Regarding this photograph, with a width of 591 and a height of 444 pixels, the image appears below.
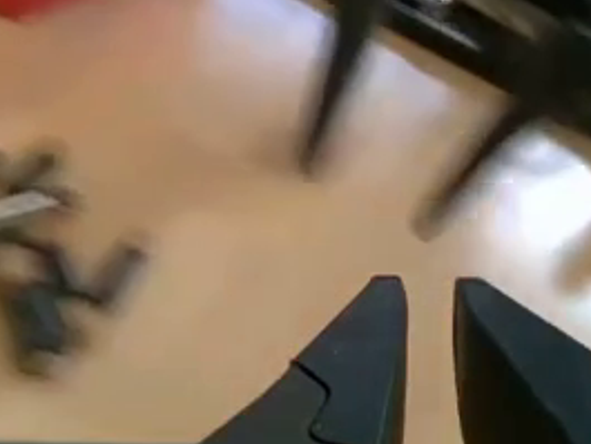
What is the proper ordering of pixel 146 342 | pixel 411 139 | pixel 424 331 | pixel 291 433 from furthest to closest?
1. pixel 411 139
2. pixel 424 331
3. pixel 146 342
4. pixel 291 433

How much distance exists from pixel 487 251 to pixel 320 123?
210mm

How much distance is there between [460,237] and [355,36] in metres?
0.21

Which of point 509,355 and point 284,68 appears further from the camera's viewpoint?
point 284,68

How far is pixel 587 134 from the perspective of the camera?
613 mm

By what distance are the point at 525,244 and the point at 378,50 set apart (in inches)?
9.06

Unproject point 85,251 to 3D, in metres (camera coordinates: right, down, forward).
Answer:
(-0.083, 0.011, 0.296)

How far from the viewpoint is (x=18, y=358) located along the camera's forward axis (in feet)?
0.81

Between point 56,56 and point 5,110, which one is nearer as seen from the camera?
point 5,110

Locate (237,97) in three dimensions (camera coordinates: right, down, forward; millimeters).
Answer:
(-34, -76, 439)

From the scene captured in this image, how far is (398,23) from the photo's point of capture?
0.63 meters

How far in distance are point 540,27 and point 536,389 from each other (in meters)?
0.19

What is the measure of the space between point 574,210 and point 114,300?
33.7cm

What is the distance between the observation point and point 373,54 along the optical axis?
57.2cm

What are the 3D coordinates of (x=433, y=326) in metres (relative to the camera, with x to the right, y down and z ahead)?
(0.066, 0.049, 0.341)

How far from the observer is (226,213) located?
34.7 cm

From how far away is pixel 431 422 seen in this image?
292 millimetres

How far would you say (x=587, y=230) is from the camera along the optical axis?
475 millimetres

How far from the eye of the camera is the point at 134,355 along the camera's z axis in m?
0.27

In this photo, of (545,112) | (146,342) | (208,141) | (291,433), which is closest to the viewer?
(291,433)

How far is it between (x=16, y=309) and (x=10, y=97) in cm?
14.2

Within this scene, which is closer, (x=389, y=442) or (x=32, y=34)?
(x=389, y=442)

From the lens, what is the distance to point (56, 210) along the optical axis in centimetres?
30.5
